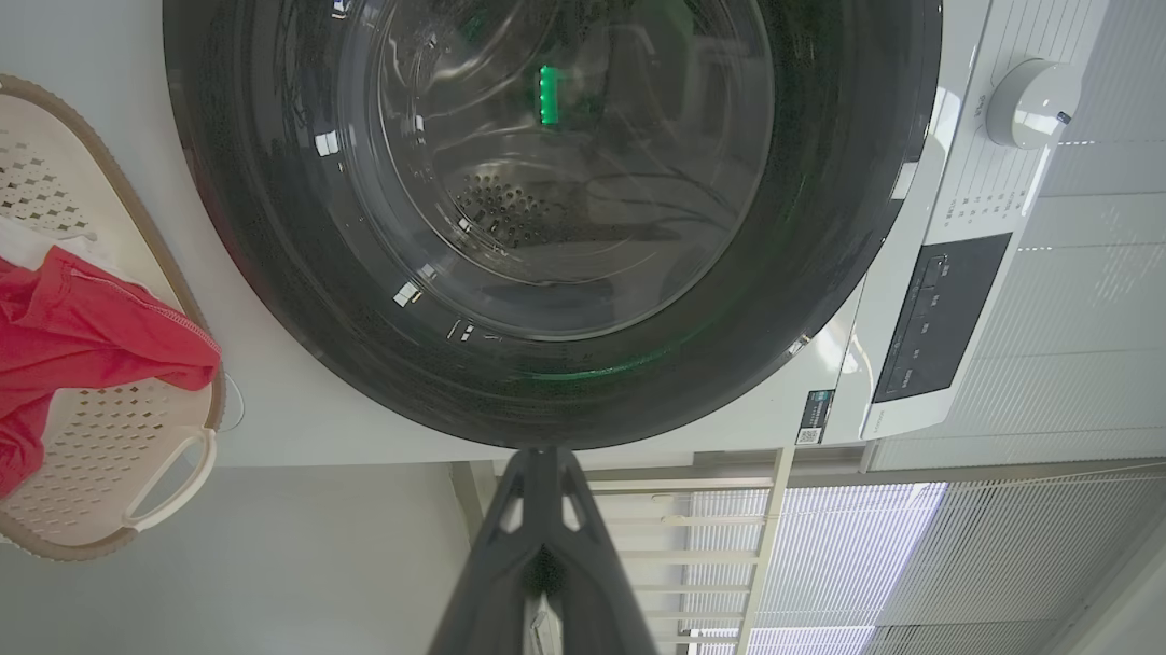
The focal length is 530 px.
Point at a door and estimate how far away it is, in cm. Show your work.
Location: (282, 270)
Edge pixels: (213, 224), (889, 224)
Size in the image = 889 − 213 = 676 px
True size ≈ 45.6 cm
Depth = focal length × true size ÷ size in the image = 530 × 45.6 ÷ 676 = 35.8 cm
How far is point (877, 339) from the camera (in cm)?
44.5
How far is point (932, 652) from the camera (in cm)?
205.9
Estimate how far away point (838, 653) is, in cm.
211.1
